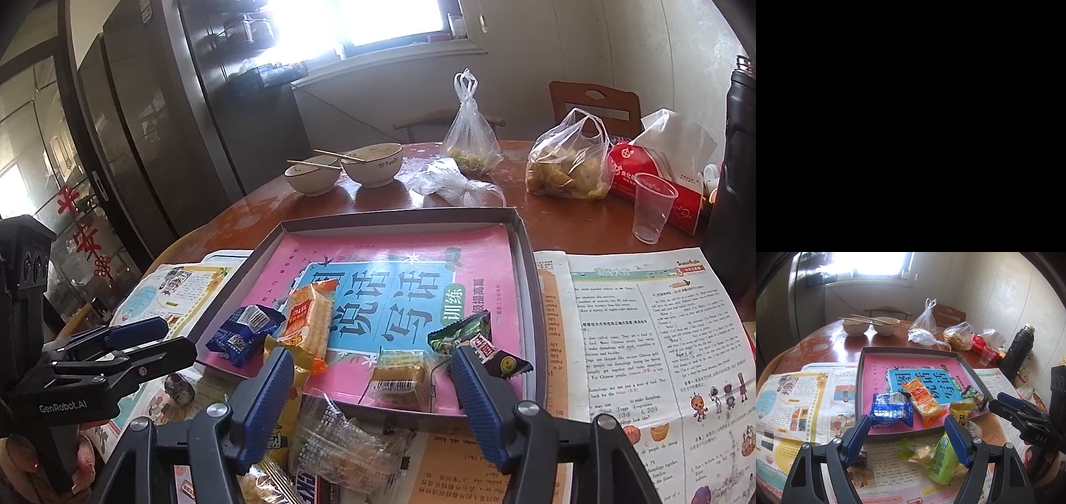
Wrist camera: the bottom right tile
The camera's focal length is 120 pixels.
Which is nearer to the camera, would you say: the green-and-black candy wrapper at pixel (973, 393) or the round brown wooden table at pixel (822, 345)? the green-and-black candy wrapper
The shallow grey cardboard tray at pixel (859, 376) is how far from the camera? approximately 0.230 metres
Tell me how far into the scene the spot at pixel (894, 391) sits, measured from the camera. approximately 0.243 metres
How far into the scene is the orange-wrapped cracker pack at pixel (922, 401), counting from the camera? approximately 0.209 metres
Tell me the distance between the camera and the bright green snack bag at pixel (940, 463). approximately 0.139 metres
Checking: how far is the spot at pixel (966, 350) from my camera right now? approximately 0.506 metres
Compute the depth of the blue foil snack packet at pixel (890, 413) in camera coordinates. approximately 0.174 metres
